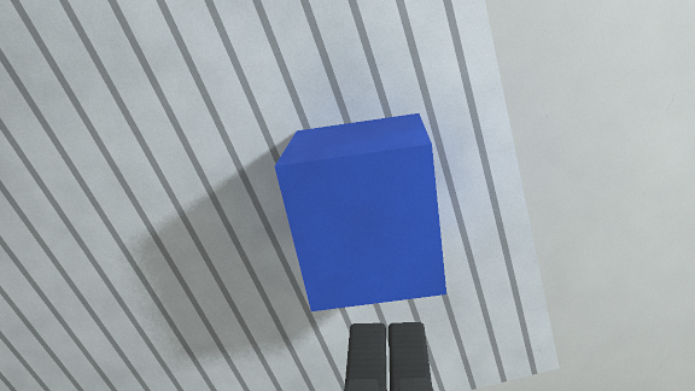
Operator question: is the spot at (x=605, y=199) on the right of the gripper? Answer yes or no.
Yes.
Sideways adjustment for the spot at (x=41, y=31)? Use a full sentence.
With respect to the gripper tips, the lateral displacement of the spot at (x=41, y=31) is 14.6 cm to the left.
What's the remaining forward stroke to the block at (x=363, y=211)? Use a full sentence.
The approach depth from the fingertips to the block at (x=363, y=211) is about 6.2 cm.
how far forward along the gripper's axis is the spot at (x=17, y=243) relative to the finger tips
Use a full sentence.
The spot at (x=17, y=243) lies ahead of the gripper tips, along the gripper axis, by 11.1 cm.
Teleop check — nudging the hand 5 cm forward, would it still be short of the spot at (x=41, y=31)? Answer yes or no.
Yes.
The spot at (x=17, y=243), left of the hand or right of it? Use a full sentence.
Relative to the gripper, the spot at (x=17, y=243) is on the left.
